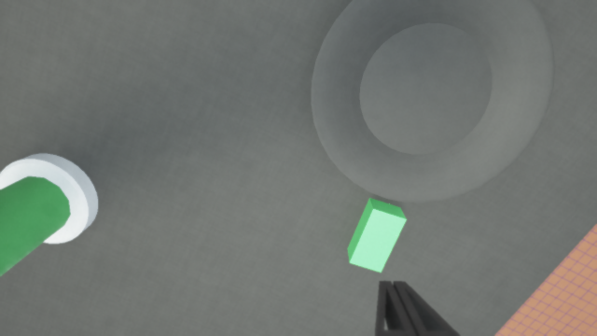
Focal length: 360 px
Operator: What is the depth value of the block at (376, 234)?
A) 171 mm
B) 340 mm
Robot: B)
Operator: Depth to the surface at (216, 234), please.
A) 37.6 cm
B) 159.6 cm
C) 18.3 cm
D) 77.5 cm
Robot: A)
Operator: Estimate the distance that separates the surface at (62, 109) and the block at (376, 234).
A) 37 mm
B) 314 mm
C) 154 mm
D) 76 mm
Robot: B)
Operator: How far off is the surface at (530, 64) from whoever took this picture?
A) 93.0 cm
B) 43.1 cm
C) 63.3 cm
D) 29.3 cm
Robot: D)
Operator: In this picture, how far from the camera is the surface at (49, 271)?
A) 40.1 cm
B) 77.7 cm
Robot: A)
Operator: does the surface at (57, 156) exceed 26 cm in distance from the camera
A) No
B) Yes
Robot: B)
